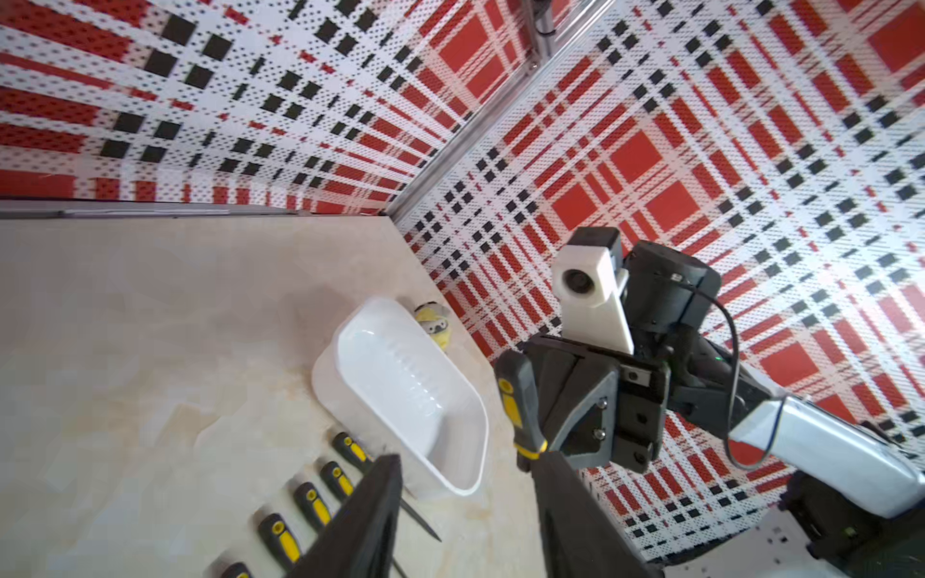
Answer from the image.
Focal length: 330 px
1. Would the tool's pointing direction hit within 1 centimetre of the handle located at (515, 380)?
no
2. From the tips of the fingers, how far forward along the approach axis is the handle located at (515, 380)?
4.9 centimetres
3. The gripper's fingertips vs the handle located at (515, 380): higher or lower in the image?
lower
